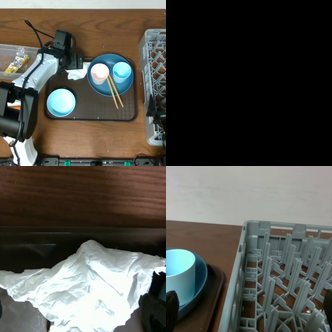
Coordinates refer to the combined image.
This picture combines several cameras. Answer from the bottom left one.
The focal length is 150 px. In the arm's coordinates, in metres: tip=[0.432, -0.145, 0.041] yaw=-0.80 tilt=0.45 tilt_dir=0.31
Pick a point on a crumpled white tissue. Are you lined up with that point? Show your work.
Crumpled white tissue: at (91, 286)
Where the gripper would land: (60, 288)
Offset right in the picture: about 0.025 m
Offset up in the picture: about 0.001 m
Picture right, in the arm's axes = (cos(yaw), sin(yaw)) = (cos(-0.80), sin(-0.80)) = (0.697, -0.717)
Picture up, in the arm's axes = (-sin(yaw), cos(yaw)) = (0.717, 0.697)
Move = offset right * picture right + offset up * picture up = 0.025 * (0.697, -0.717) + 0.001 * (0.717, 0.697) = (0.018, -0.017) m
Goal = tip + move = (0.432, -0.145) + (0.018, -0.017) = (0.450, -0.162) m
Length of the move = sqrt(0.018^2 + (-0.017)^2) = 0.025 m
Lined up (within 0.02 m)? 0.025 >= 0.02, so no
